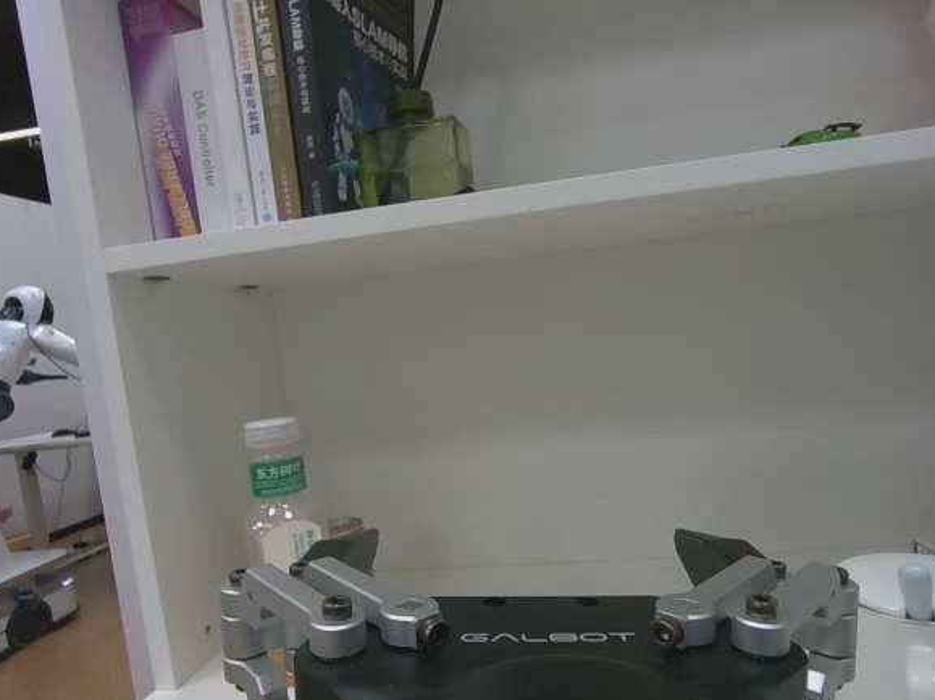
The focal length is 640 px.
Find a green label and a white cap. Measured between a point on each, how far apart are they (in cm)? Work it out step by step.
Green label: at (283, 476), depth ≈ 48.6 cm
White cap: at (278, 431), depth ≈ 48.5 cm
Offset in the image plane ≈ 3.5 cm
Depth offset = 48.6 − 48.5 = 0.1 cm
Total distance = √(offset in the image plane² + depth offset²) = √(3.5² + 0.1²) = 3.5 cm
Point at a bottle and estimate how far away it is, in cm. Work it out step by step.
Location: (415, 160)
Edge pixels: (361, 151), (466, 138)
Size in pixels = √((466 − 361)² + (151 − 138)²) = 106 px
Actual size ≈ 9.1 cm
Depth = focal length × actual size ÷ size in pixels = 640 × 9.1 ÷ 106 = 54.9 cm
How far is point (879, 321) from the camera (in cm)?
60.2
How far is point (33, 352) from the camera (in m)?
2.653
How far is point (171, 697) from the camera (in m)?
0.489
